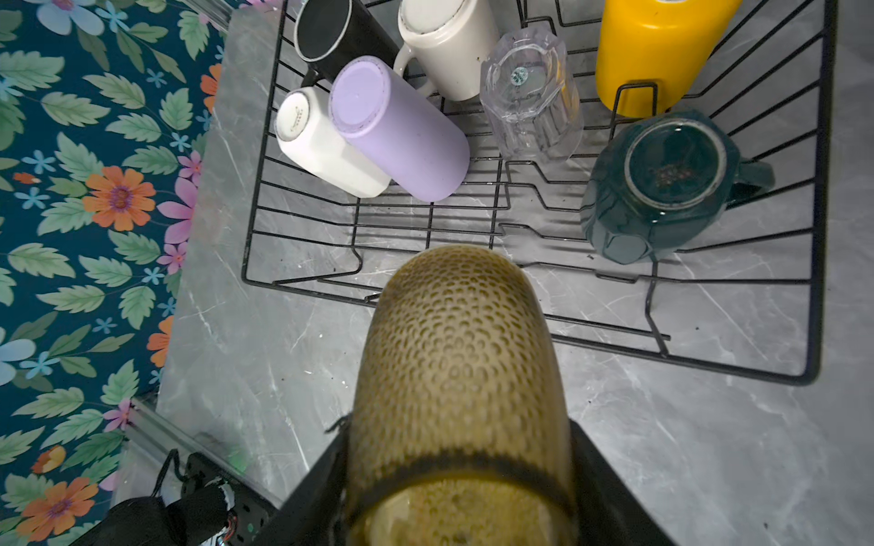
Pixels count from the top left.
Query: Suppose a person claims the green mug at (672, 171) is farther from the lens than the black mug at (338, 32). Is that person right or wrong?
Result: wrong
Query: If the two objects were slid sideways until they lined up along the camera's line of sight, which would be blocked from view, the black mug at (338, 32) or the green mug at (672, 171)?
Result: the black mug
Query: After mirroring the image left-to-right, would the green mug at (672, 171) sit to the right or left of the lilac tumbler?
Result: left
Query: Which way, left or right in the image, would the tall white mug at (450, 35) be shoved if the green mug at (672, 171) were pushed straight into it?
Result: left
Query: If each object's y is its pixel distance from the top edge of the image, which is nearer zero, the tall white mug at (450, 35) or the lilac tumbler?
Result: the tall white mug
